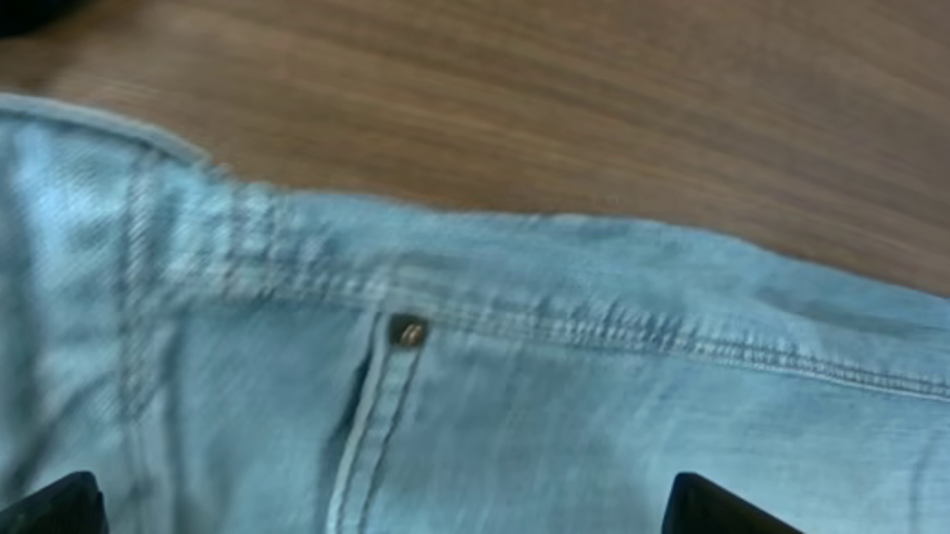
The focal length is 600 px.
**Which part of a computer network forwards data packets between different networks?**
A router forwards data packets between different networks.

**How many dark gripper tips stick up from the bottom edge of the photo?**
There are two dark gripper tips at the bottom edge.

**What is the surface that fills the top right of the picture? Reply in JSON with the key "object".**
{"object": "brown wood-grain surface"}

**Tell me the gap between the fingertips and the rivet at (404, 333). Measure in centimeters.**
9.7 cm

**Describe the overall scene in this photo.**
A light blue denim item with stitched seams lies on a brown wood-grain surface. Two dark gripper tips poke in at the bottom edge, and another dark shape shows in the top left corner. The picture is slightly blurry.

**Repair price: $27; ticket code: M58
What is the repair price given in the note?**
It is $27.

